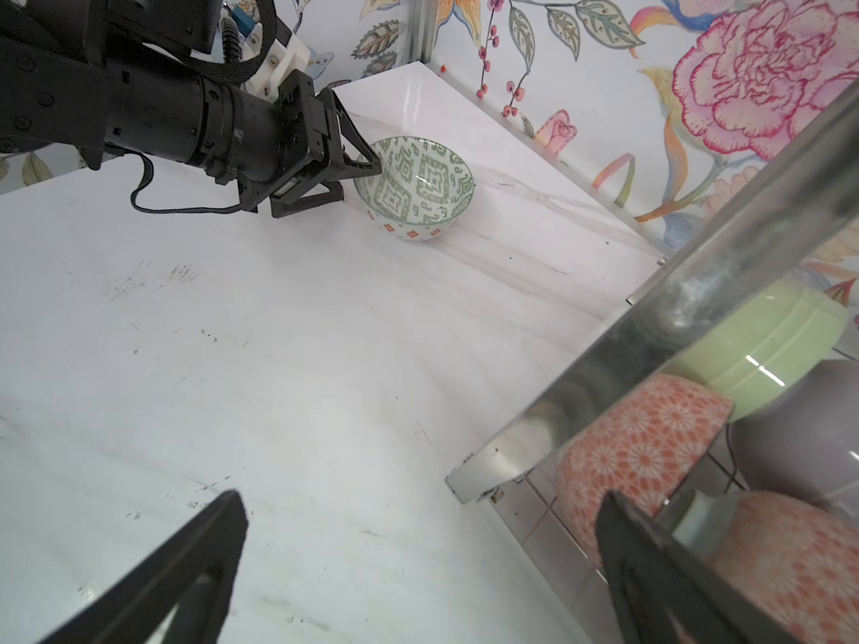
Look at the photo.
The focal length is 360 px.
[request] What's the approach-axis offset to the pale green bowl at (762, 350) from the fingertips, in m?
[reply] 0.112 m
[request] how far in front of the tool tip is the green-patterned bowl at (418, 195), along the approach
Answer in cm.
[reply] 34.9 cm
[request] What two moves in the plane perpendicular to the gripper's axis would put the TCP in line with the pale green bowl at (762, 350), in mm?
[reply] Right: 202 mm, down: 29 mm
